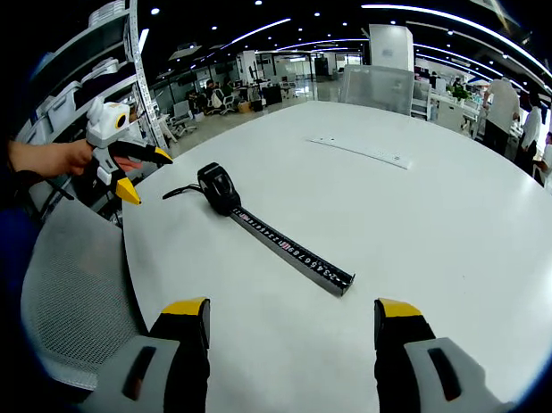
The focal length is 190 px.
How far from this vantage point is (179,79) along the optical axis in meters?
4.568

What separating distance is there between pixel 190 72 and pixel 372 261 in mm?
6965

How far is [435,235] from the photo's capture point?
223 mm

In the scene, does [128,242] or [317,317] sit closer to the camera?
[317,317]

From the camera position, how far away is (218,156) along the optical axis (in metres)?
0.576

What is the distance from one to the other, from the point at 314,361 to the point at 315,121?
2.425 feet

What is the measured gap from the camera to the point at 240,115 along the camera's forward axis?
4.066 meters

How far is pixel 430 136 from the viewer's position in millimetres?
496

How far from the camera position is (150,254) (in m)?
0.302

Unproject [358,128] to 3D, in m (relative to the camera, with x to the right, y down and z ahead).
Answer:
(0.283, -0.272, 0.575)

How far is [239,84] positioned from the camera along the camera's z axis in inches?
172.70

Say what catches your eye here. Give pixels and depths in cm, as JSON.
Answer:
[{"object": "thin black strap", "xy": [179, 192], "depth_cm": 44.8}]

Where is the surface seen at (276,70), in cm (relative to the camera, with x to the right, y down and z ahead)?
(-4.2, -430.9, 486.2)

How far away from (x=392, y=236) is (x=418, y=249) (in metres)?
0.047

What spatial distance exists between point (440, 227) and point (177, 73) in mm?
7056

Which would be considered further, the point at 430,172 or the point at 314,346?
the point at 430,172

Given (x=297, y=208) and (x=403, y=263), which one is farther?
(x=297, y=208)

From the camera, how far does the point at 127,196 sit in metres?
0.216
